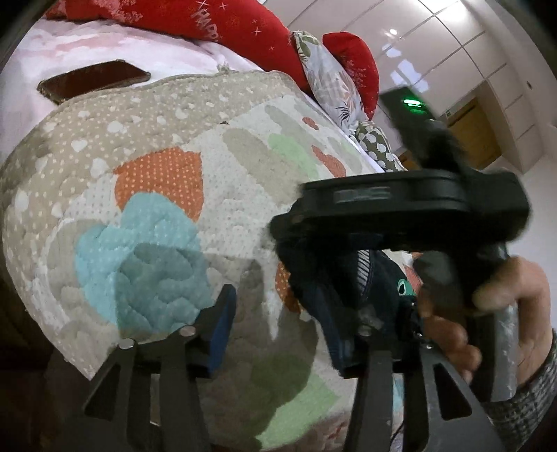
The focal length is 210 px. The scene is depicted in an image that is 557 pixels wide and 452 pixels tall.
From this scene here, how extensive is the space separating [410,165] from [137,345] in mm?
3164

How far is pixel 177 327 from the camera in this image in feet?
0.336

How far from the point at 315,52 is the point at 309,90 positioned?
15.1 cm

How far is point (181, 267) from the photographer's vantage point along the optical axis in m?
0.121

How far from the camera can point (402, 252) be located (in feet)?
1.365

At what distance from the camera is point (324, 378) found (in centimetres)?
14.4

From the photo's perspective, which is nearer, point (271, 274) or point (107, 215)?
point (107, 215)

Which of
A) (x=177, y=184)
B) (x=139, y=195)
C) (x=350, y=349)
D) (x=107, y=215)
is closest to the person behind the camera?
(x=350, y=349)

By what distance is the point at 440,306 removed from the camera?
0.322 ft

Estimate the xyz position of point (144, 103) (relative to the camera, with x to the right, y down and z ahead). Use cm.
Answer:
(-13.1, -12.9, 15.3)

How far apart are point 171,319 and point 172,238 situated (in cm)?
5.0

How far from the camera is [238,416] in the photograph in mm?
93

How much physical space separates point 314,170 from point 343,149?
0.220m

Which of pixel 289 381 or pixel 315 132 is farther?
pixel 315 132

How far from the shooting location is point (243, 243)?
163 millimetres

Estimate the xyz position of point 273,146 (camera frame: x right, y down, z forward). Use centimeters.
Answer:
(-0.4, -11.8, 27.5)

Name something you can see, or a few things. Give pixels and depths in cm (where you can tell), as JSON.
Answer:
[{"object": "phone", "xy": [94, 82]}, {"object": "dark pants", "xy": [379, 278], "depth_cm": 23.3}, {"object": "quilt", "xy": [156, 195], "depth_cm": 12.7}]

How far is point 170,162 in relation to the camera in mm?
150
